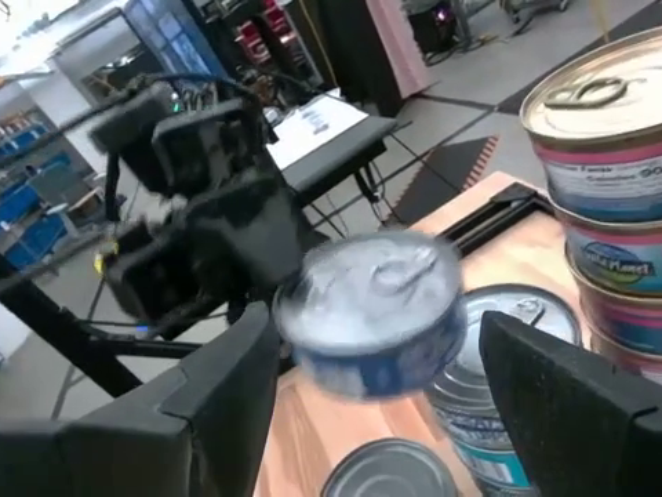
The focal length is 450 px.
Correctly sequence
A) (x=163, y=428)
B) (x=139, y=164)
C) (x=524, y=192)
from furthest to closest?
(x=524, y=192) → (x=139, y=164) → (x=163, y=428)

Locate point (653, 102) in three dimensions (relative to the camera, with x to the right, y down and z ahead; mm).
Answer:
(116, -52, 156)

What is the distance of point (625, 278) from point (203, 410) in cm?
19.4

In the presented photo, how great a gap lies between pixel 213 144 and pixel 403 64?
427.5 centimetres

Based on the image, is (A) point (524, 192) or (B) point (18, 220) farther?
(B) point (18, 220)

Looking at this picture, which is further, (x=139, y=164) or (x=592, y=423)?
(x=139, y=164)

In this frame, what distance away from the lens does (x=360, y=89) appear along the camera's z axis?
378.1cm

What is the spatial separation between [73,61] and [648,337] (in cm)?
568.6

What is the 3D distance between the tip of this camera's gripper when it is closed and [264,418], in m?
0.035

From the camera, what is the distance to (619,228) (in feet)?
0.571

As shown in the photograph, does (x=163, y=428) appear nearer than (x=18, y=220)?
Yes

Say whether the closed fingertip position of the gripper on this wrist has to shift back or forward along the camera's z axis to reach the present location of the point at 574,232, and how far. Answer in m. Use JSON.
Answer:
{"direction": "forward", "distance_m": 0.091}

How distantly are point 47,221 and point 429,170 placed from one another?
3951 mm

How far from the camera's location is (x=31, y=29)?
4.492 metres

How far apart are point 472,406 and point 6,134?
585.8 cm

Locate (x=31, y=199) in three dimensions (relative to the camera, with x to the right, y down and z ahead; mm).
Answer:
(-3088, -504, 4616)

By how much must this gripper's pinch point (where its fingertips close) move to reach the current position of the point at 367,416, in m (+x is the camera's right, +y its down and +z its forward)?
(0.037, 0.210, 0.497)

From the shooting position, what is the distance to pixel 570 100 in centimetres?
18.7

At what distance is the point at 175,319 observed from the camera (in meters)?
0.270

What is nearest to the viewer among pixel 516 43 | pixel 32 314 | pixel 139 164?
pixel 139 164

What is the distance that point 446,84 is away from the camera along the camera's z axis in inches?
164.27

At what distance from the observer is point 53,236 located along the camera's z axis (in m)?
4.685

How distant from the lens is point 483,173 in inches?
105.52

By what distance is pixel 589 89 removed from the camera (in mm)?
189

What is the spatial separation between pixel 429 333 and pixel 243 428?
0.097 metres

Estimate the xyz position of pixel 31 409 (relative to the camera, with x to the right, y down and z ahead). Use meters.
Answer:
(-1.965, 1.054, 2.925)

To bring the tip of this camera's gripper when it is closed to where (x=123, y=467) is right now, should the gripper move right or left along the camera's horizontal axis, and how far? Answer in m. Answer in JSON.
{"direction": "left", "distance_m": 0.035}
